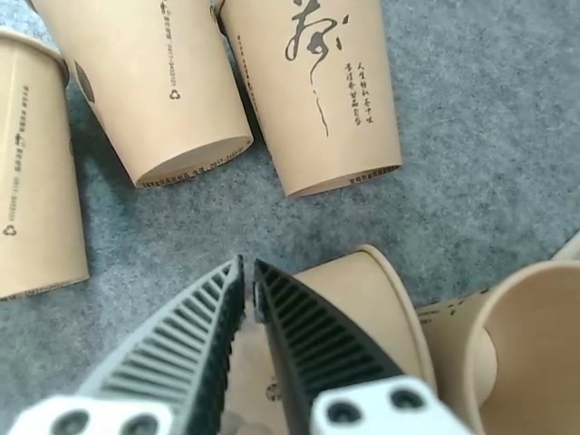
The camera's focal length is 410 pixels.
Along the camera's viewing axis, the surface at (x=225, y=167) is 18.2 cm out.
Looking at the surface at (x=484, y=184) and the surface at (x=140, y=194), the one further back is the surface at (x=484, y=184).
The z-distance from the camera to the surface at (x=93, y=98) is 13.7 cm.
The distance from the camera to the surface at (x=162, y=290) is 17.0 cm.
